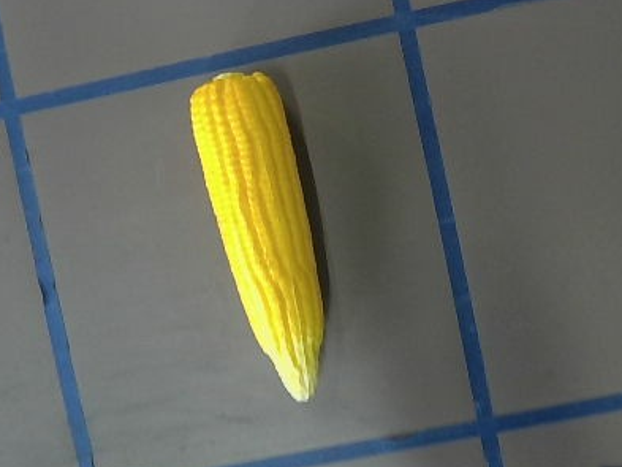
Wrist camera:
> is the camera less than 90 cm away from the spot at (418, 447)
Yes
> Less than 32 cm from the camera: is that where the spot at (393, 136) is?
No
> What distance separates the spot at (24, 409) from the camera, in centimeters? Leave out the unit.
45.4
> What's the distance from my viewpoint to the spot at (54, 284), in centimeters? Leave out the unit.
44.9
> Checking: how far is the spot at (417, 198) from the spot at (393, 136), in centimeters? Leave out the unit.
3.9
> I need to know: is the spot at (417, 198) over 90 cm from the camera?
No
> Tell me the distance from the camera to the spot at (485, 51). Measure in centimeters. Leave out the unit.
42.4
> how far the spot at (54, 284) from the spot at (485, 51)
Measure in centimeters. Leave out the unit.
29.3
